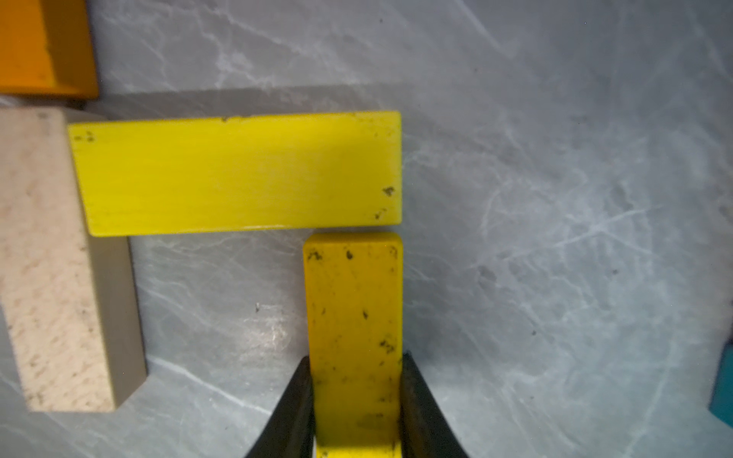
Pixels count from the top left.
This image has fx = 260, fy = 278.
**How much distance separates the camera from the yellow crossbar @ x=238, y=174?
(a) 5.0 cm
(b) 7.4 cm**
(b)

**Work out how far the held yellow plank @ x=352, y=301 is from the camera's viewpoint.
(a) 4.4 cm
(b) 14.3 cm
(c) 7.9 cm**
(c)

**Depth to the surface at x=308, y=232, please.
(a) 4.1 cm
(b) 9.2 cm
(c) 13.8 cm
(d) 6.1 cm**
(b)

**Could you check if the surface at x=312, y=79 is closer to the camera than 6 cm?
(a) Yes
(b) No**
(b)

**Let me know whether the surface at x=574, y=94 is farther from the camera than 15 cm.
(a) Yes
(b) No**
(b)

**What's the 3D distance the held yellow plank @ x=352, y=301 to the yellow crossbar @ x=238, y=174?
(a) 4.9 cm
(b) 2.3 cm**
(a)

